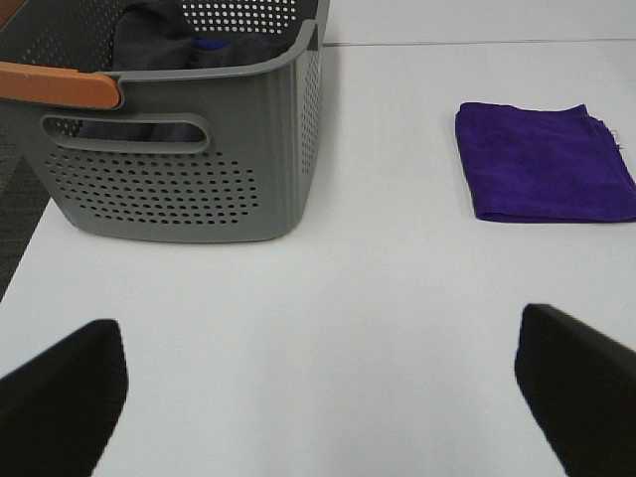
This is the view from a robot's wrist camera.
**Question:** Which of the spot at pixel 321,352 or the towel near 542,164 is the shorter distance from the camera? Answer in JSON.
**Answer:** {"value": "spot at pixel 321,352"}

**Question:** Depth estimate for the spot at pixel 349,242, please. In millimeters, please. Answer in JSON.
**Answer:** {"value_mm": 425}

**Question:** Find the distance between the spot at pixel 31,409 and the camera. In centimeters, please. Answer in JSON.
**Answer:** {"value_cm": 8.5}

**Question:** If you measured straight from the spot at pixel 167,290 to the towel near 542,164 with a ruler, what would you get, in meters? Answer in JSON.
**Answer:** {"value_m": 0.361}

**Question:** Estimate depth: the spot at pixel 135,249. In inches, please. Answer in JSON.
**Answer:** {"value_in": 16.5}

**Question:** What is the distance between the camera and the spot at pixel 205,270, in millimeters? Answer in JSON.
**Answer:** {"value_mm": 406}

